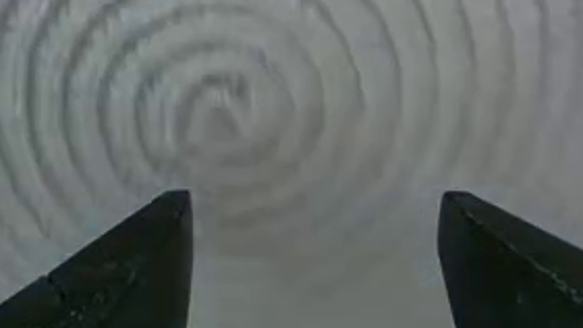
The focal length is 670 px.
Is the surface at column 523, row 252 further away from the camera than the surface at column 374, row 123?
(1) Yes (2) No
Answer:
(2) No
I need to know if the surface at column 92, row 204 is closer than 20 centimeters to the camera.
(1) No (2) Yes
Answer:
(2) Yes
Depth to the surface at column 411, row 23, please.
(1) 32.8 centimeters (2) 15.2 centimeters (3) 22.4 centimeters (4) 10.4 centimeters
Answer:
(4) 10.4 centimeters
From the surface at column 374, row 123, how far is the surface at column 399, row 34?
(1) 2.7 centimeters (2) 1.6 centimeters
Answer:
(2) 1.6 centimeters
Is the surface at column 525, row 25 further back in the scene than the surface at column 144, row 248?
(1) No (2) Yes
Answer:
(2) Yes
Please report the distance between the lens and the surface at column 399, row 34.
(1) 2.6 centimeters (2) 1.3 centimeters (3) 5.2 centimeters (4) 10.5 centimeters
Answer:
(4) 10.5 centimeters
